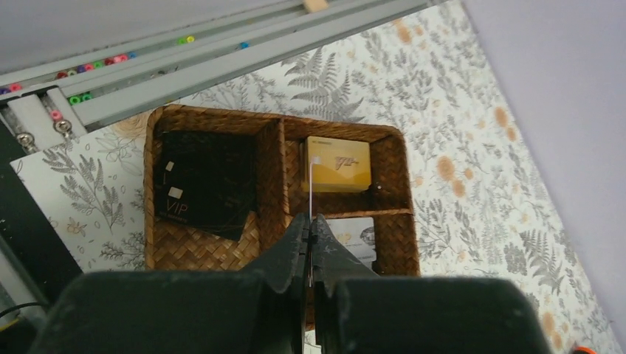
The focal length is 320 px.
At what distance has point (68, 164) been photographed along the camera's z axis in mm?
273

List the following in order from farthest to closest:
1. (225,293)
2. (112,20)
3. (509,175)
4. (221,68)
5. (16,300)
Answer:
(509,175) > (221,68) > (112,20) > (16,300) > (225,293)

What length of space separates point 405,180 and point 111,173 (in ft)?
0.970

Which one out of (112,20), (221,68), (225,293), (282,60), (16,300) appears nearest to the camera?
(225,293)

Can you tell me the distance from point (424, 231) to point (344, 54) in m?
0.277

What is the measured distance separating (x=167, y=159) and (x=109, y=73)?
0.117m

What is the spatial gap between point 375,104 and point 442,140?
0.139 m

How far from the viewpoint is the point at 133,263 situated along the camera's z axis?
28.5 cm

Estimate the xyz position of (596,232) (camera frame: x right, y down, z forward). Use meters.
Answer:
(0.549, 0.102, 0.612)

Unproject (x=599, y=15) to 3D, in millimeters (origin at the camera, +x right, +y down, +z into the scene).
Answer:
(421, -244, 465)

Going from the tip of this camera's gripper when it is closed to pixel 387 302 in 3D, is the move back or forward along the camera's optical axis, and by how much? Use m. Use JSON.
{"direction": "back", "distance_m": 0.117}

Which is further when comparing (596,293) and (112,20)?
(596,293)

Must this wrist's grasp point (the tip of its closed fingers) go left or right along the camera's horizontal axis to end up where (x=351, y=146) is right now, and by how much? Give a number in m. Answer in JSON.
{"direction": "right", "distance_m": 0.046}

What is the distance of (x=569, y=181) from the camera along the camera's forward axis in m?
0.605

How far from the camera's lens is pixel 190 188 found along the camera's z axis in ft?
0.996

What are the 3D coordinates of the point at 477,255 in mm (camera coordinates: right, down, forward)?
(263, 121, 506)

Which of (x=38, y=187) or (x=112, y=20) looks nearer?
(x=38, y=187)

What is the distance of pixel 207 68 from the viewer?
0.360 m

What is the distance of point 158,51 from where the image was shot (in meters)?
0.347

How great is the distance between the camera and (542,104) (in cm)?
57.7

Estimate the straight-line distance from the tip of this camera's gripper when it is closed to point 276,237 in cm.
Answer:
14.6

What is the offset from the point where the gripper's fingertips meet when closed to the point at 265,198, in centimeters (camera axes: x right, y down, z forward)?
(-4.7, -0.1, 16.9)

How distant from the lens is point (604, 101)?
507 millimetres

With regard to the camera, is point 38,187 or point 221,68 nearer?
point 38,187

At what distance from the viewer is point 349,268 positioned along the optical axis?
83 mm

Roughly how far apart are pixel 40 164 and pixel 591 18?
718mm

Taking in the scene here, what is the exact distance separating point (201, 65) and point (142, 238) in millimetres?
200
